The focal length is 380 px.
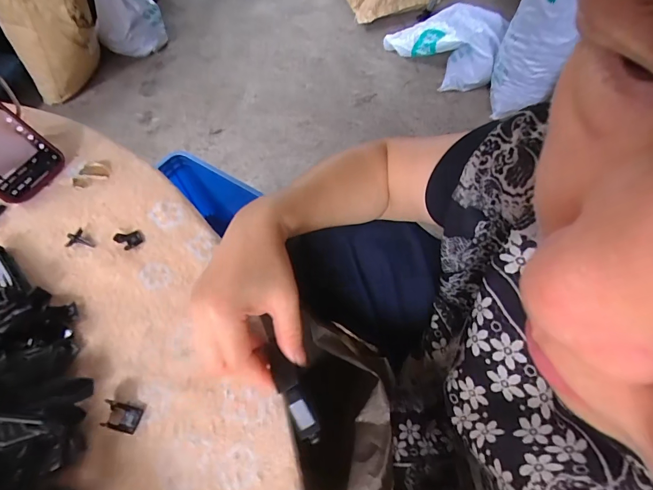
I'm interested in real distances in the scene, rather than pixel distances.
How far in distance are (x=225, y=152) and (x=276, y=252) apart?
1.237 meters

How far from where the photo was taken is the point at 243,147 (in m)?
1.426

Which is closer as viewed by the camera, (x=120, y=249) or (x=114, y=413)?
(x=114, y=413)

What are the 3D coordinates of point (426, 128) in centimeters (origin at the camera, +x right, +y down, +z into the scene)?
(45.8, -53.4, 172.7)

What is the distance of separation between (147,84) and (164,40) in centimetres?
18.4

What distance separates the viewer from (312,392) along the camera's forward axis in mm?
641

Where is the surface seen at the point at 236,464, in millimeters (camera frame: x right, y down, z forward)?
(-64, 156, 268)

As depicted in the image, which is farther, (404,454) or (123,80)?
(123,80)

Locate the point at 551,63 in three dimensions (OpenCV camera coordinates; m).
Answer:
(0.879, -0.709, 1.470)

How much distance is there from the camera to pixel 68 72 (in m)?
1.320

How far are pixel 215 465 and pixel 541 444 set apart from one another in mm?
222

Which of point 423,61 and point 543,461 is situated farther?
point 423,61

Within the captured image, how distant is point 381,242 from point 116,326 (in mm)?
295

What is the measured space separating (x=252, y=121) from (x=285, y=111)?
0.152m

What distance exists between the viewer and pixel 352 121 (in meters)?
1.588

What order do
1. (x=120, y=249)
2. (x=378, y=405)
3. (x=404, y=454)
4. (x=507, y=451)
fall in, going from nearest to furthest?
(x=507, y=451) → (x=120, y=249) → (x=404, y=454) → (x=378, y=405)

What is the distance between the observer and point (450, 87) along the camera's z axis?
1826 millimetres

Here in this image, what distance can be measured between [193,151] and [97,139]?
3.328 ft

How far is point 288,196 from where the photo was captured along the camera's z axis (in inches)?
13.07

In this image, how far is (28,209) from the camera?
390 millimetres

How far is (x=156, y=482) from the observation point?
262 mm

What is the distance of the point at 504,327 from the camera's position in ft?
0.930

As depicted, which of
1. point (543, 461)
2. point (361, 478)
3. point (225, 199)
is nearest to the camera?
point (543, 461)
